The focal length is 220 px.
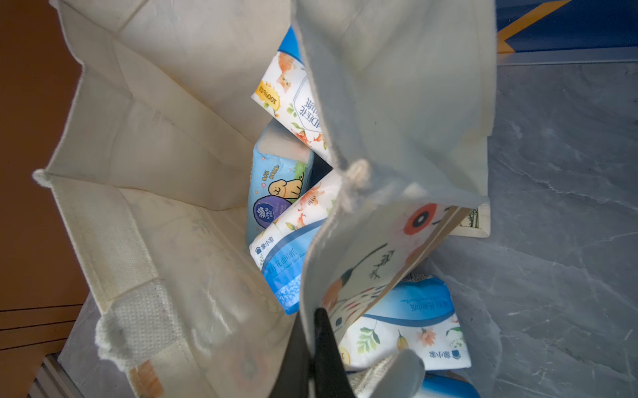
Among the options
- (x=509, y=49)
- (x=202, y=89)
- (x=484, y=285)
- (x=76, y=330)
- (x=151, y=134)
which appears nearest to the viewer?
(x=151, y=134)

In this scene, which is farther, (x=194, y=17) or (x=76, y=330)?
(x=76, y=330)

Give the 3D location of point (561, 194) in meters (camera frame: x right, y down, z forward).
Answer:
(0.288, 0.000, 0.259)

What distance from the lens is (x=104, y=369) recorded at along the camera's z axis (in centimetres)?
43.1

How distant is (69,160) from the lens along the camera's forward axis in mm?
154

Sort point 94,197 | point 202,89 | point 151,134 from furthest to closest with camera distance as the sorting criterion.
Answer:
point 202,89, point 151,134, point 94,197

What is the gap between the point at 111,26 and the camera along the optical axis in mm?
165

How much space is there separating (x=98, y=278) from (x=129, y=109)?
0.119m

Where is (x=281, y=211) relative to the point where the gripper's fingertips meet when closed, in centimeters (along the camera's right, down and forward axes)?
(-3.0, -3.6, 12.1)

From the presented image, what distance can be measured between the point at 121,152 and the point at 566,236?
44.5 cm

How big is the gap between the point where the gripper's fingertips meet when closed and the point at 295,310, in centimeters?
9.4

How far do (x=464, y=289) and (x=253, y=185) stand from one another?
0.879 feet

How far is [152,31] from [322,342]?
9.28 inches

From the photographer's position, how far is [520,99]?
0.304 metres

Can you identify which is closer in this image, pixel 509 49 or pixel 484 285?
pixel 484 285

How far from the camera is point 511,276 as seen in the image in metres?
0.253

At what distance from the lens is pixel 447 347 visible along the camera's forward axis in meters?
0.192

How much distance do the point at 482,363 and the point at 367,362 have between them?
0.465 ft

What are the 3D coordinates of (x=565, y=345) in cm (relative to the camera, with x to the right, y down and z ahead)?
(25.2, 14.0, 22.3)

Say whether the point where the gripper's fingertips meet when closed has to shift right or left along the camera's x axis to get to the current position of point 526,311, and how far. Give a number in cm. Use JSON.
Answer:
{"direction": "right", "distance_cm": 23.0}

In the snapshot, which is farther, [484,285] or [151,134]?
[484,285]

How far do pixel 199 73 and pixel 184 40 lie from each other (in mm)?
30

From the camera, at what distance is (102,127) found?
0.537 feet

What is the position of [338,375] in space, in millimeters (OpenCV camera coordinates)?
(7, 46, 61)

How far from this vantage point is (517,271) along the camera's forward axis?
25.3 cm

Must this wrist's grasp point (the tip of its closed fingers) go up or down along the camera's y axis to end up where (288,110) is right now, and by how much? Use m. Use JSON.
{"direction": "up", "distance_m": 0.116}

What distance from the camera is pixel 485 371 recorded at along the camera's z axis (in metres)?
0.238
